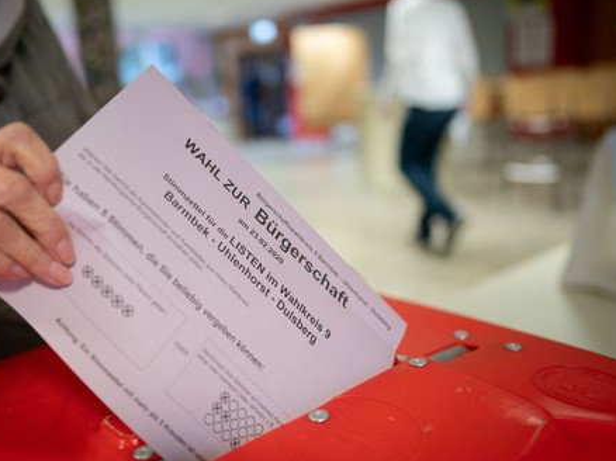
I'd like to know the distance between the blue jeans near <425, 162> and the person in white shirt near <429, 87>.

0.48 meters

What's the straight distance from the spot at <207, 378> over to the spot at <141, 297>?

0.23 meters

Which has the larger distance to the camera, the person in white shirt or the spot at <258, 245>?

the person in white shirt

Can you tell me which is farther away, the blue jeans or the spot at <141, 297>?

the blue jeans

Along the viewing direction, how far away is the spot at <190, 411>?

1.65 meters

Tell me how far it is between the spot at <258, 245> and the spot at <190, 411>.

0.39 meters

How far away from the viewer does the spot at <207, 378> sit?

1.65 meters

